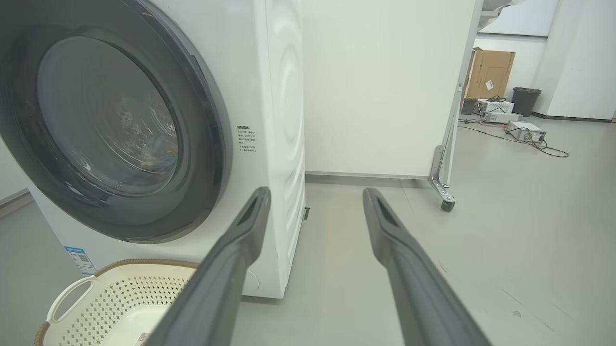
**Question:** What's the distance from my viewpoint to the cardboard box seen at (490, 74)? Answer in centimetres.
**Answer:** 239.5 centimetres, roughly.

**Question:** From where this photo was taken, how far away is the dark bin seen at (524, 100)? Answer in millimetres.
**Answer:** 2357 millimetres from the camera.

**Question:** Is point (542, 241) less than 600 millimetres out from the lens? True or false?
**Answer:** False

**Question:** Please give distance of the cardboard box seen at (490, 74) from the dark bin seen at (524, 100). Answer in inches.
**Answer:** approx 17.3 inches

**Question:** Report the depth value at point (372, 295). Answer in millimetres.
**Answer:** Looks like 604 millimetres.

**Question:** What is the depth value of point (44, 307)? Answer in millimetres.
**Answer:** I'd estimate 543 millimetres.

